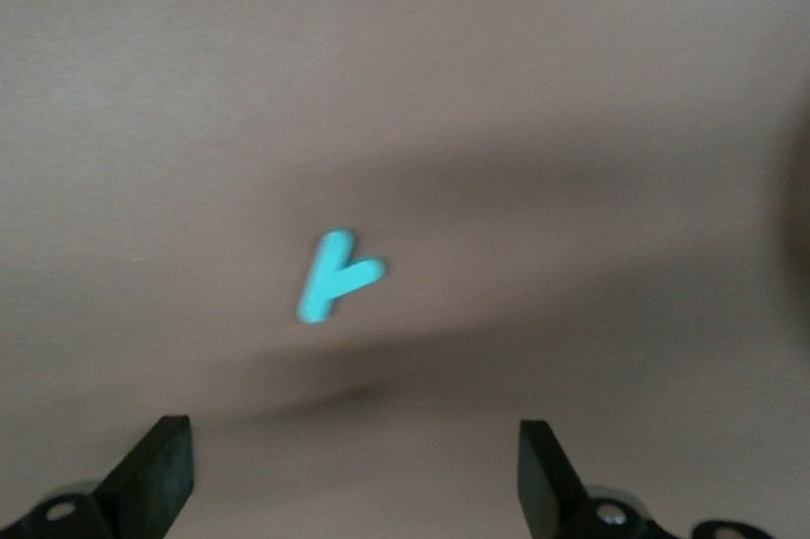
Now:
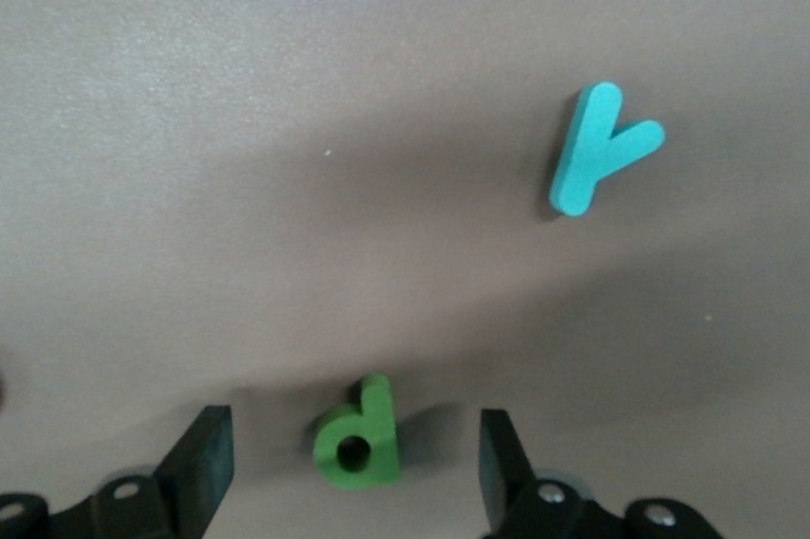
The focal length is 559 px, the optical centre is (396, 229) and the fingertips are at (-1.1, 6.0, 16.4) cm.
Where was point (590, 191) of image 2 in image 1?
[326, 306]
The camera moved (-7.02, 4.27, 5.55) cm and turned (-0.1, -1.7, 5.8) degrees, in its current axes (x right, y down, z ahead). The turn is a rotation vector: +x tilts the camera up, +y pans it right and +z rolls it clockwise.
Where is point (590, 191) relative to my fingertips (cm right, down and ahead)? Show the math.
Match in image 1: (326, 306)
Lens distortion: small
Corrected for the turn = (326, 306) rotated by (0.1, 1.7, -5.8) degrees = (351, 311)
Parallax in x = 351 - 590 = -239 px
Pixels from centre = 351 - 396 = -45 px
Depth = (focal length · move right - pixels from centre · move ahead) / parallax = (559 · (-7.02) - (-45) · 5.55) / (-239) = (-3924.18 - (-249.75)) / (-239) = -3674.43 / (-239) = 15.4 cm
Right of the camera = (x - centre x) · depth / focal length = (590 - 396) · 15.4 / 559 = 5.3 cm
Down from the camera = (y - centre y) · depth / focal length = (191 - 229) · 15.4 / 559 = -1.0 cm
Offset = (right, down, depth) - fingertips = (5.3, -1.0, 15.4) - (-1.1, 6.0, 16.4) = (6.4, -7.0, -1.0) cm
Between the fingers? no
